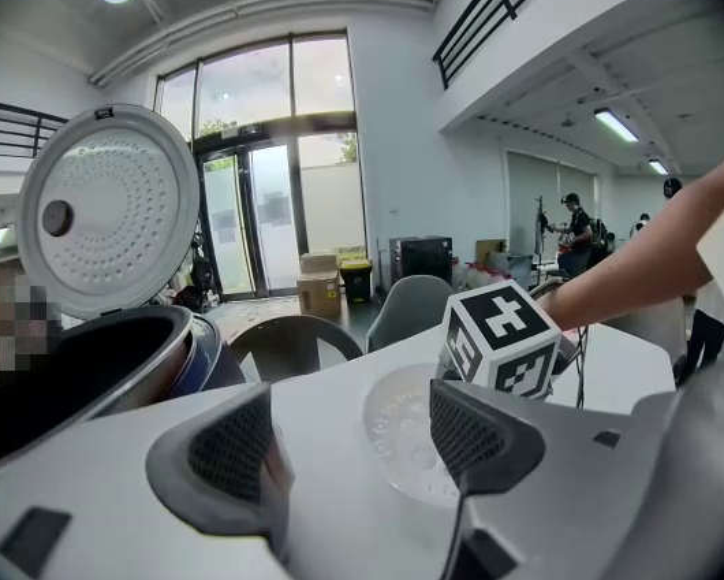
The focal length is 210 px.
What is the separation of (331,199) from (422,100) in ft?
7.289

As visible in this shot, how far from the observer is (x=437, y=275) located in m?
2.377

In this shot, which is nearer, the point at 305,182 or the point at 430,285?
the point at 430,285

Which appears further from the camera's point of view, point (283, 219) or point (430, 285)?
point (283, 219)

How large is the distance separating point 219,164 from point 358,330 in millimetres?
3498

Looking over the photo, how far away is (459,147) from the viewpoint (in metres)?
2.819

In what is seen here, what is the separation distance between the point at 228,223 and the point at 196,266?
892 mm

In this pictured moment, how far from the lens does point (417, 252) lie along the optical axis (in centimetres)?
229.5

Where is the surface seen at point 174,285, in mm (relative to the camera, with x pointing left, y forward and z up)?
(3133, 2759, 61)

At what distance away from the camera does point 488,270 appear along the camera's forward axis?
2.595m

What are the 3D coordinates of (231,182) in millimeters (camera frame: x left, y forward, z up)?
(2153, 2860, 1775)

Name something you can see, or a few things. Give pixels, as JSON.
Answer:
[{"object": "white perforated steamer tray", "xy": [398, 427]}, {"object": "dark inner pot", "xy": [58, 375]}]

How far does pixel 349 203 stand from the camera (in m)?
3.188

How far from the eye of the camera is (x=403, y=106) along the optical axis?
2.574 meters

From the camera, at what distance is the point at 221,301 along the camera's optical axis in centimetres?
336.1

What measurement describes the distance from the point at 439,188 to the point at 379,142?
3.803ft

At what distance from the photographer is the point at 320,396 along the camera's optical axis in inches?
15.13
